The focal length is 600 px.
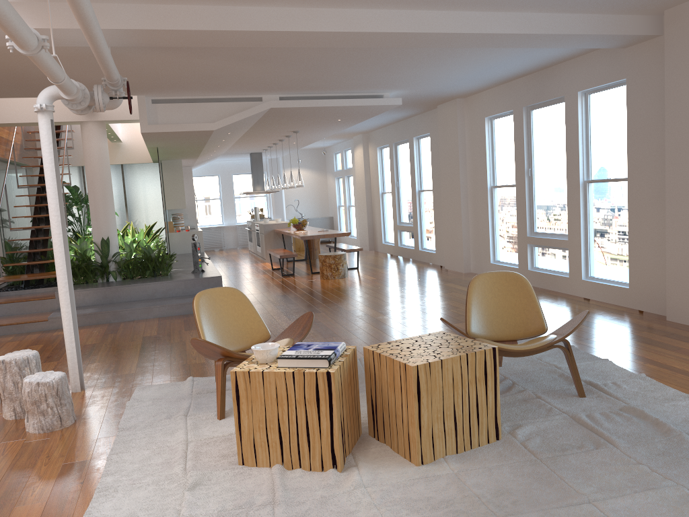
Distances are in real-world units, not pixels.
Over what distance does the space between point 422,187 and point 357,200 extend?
340 cm

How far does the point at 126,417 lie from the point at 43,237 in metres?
5.97

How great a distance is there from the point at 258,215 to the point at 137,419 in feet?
36.0

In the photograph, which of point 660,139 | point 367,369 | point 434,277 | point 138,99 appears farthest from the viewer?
point 434,277

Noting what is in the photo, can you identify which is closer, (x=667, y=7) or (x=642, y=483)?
(x=642, y=483)

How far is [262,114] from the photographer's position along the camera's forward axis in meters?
8.01

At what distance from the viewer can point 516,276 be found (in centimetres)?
431

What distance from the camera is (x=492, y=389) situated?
3.16 meters

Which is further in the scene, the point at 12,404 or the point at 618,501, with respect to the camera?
the point at 12,404

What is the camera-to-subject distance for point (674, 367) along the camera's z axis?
4.23 meters

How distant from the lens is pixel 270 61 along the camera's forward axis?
586cm

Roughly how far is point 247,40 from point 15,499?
3525 mm

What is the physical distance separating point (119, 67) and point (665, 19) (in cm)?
502

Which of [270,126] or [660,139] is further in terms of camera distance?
[270,126]

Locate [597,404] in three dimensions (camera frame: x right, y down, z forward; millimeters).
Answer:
(1537, 888, 3619)

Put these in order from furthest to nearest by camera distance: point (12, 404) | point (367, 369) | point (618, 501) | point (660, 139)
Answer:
1. point (660, 139)
2. point (12, 404)
3. point (367, 369)
4. point (618, 501)

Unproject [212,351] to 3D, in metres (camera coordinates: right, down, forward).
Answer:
(-0.85, 0.60, 3.84)

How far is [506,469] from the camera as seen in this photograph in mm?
2869

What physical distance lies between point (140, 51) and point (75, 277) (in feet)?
13.7

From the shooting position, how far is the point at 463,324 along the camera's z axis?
5975mm

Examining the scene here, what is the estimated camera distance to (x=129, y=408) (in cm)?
411

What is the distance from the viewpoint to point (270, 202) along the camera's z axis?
17694mm

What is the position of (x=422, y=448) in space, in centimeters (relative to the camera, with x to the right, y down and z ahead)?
(39, 95, 297)
